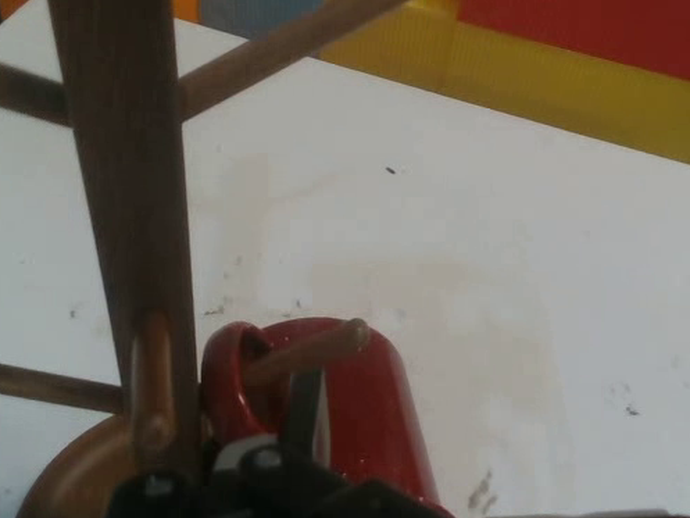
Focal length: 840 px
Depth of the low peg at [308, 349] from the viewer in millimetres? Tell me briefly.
Roughly 280 mm from the viewpoint.

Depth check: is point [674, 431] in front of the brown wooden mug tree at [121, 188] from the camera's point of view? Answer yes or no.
no

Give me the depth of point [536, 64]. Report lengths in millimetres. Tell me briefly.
Roughly 876 mm from the viewpoint.

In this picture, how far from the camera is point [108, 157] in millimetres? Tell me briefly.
Estimated at 188 mm.

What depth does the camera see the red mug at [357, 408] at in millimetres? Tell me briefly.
Approximately 312 mm.

